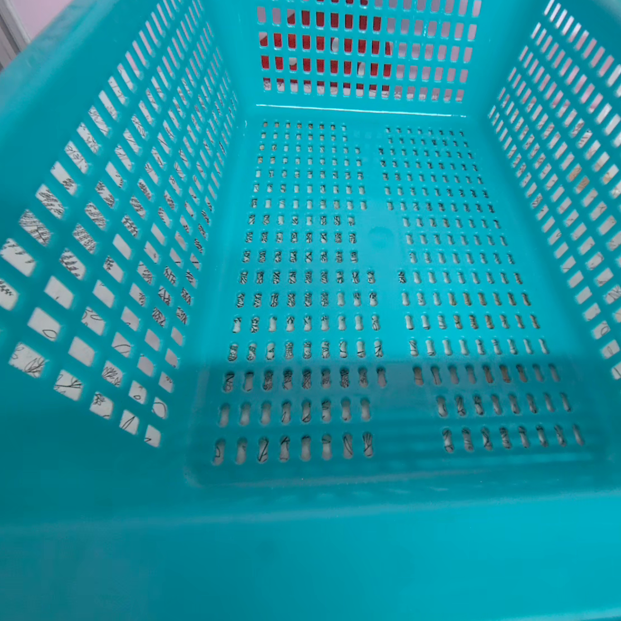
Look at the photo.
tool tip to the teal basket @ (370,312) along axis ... 0.125 m
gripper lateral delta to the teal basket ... right by 0.006 m
